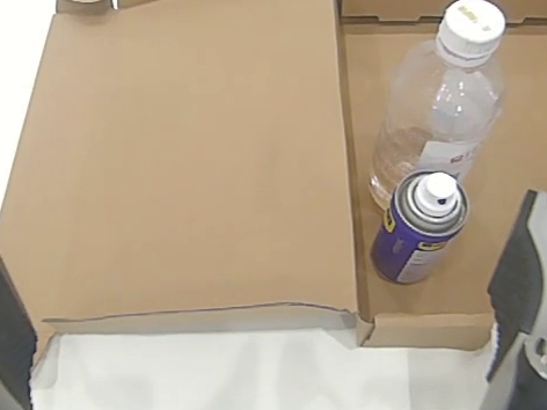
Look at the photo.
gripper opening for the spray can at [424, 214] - 1.5 inches
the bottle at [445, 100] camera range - 11.9 inches
